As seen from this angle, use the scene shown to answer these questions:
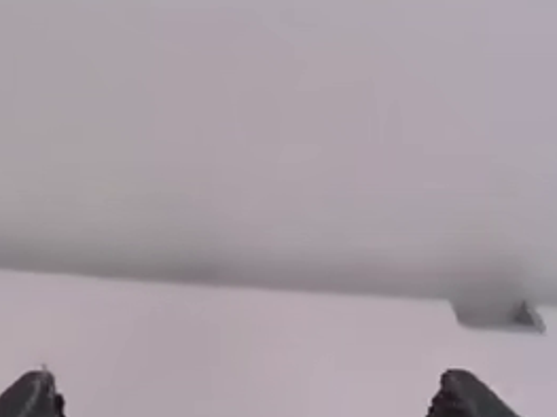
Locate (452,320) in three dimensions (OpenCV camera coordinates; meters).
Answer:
(0.126, 0.080, 0.623)

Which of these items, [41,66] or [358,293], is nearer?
[41,66]

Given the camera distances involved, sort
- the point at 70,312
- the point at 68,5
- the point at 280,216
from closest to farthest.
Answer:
the point at 68,5 < the point at 70,312 < the point at 280,216

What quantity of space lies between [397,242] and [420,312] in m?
0.055

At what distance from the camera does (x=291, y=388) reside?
1.781ft

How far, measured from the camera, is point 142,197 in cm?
60.1

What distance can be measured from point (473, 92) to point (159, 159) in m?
0.224

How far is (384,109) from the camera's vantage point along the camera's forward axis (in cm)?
57.7

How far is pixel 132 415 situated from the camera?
50.3cm

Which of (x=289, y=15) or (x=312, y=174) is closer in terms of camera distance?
(x=289, y=15)

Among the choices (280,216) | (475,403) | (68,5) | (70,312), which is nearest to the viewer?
(475,403)

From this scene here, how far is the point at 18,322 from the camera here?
1.818ft

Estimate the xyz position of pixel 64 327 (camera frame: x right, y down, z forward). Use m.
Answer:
(-0.143, 0.078, 0.557)

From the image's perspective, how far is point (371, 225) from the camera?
2.067 ft

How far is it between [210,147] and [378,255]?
0.523 ft

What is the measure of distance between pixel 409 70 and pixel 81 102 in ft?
0.738

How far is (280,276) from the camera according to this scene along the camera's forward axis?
25.56 inches

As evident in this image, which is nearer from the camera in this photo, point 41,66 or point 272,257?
point 41,66

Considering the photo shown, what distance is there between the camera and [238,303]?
604 mm

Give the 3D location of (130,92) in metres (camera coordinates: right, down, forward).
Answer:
(-0.101, -0.080, 0.554)

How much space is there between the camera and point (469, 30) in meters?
0.550

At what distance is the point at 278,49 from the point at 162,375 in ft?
0.735

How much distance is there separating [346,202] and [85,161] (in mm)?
192
